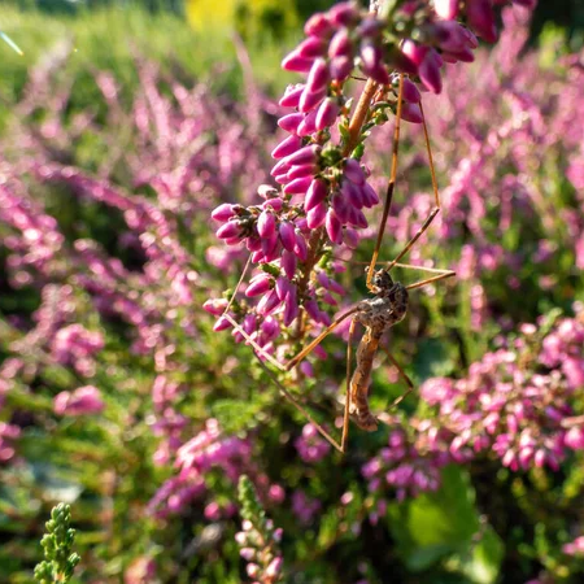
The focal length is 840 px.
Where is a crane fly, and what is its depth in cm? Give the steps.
Position in the image: (366, 310)
Opposite edges: (322, 435), (421, 103)
Apparent size = √((421 − 322)² + (435 − 103)²) = 346 px
Physical size ≈ 4.4 cm
Depth = focal length × physical size / apparent size = 840 × 4.4 / 346 = 10.7 cm
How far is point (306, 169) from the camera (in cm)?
8.6
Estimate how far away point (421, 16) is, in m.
0.077
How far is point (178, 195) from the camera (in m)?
0.151
